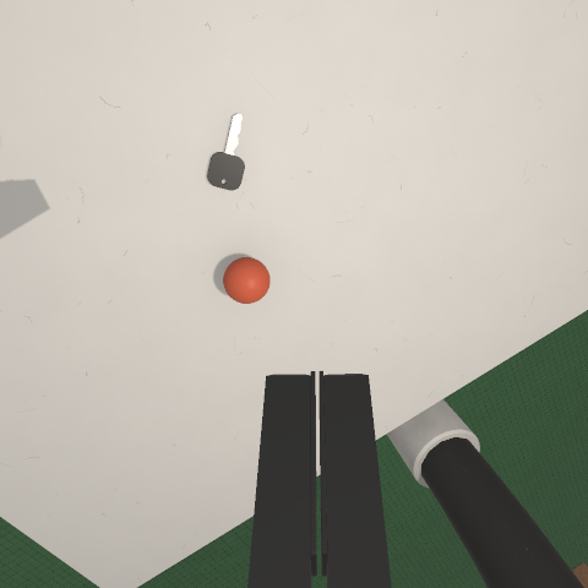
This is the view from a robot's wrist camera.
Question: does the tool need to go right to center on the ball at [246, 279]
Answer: no

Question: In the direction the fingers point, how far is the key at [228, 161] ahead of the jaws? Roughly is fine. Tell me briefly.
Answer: The key at [228, 161]: 271 millimeters.

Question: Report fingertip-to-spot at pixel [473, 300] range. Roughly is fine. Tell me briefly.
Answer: 419 millimeters from the fingertips.

